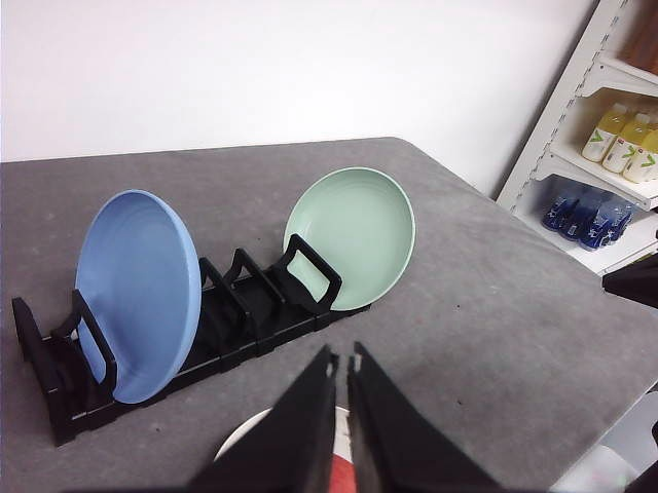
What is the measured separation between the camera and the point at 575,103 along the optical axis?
60.83 inches

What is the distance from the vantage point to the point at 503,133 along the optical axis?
61.44 inches

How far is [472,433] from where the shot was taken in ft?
1.79

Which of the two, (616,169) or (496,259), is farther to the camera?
(616,169)

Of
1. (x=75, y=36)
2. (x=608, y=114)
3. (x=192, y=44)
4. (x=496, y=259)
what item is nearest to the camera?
(x=75, y=36)

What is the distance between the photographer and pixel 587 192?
173.3 cm

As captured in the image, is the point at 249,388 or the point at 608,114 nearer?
the point at 249,388

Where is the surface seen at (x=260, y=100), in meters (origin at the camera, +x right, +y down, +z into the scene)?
(-0.161, -0.288, 0.927)

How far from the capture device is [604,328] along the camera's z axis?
2.589ft

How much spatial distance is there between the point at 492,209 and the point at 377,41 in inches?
17.43

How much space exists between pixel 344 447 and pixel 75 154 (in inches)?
25.19

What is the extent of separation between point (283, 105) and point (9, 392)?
70.4 centimetres

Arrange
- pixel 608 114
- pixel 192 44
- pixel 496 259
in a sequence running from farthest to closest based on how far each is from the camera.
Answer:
pixel 608 114, pixel 496 259, pixel 192 44

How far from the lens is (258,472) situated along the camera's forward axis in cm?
7.0

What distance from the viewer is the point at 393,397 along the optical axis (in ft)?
0.31

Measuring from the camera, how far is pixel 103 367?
1.507 ft

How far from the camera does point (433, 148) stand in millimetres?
1378

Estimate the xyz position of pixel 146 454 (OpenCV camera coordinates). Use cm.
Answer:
(-18.0, 19.3, 43.3)

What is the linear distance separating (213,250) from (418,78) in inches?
29.00

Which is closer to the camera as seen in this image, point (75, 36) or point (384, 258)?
point (384, 258)

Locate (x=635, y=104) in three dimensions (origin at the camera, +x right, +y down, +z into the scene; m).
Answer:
(0.939, -0.453, 1.500)

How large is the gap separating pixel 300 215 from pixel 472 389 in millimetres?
332

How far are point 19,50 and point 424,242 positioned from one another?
68.4 centimetres
